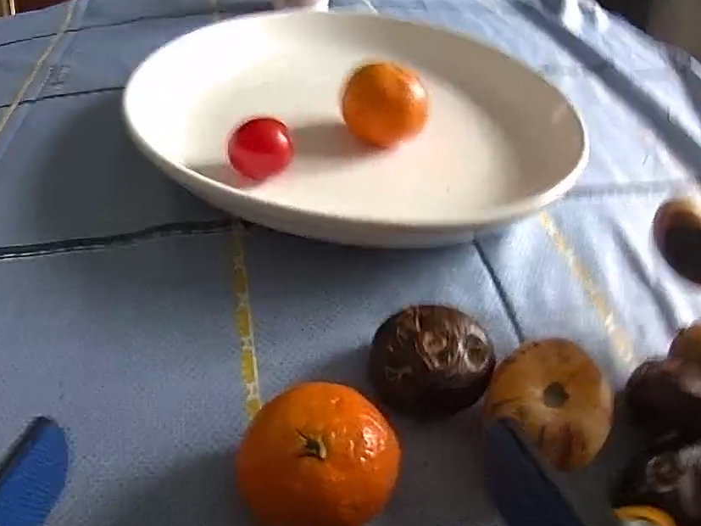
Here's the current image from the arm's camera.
Width across the big orange, please.
A) 4.5 centimeters B) 2.7 centimeters
A
hey which is further back, the bench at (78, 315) or the big orange
A) the bench B) the big orange
A
Taking depth into account, what's the distance between the big orange at (319, 461) and the bench?
A) 52.6 centimeters B) 25.7 centimeters C) 12.5 centimeters D) 6.1 centimeters
C
